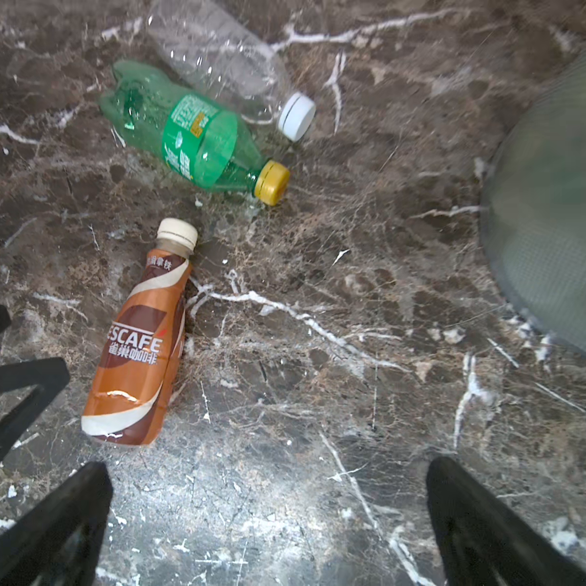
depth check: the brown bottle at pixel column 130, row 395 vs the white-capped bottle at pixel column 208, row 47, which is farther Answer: the white-capped bottle
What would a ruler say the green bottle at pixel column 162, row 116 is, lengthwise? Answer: 0.154 meters
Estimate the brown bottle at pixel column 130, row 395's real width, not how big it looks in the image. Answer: 0.053 meters
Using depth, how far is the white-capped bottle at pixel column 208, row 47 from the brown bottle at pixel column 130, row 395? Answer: 0.265 meters
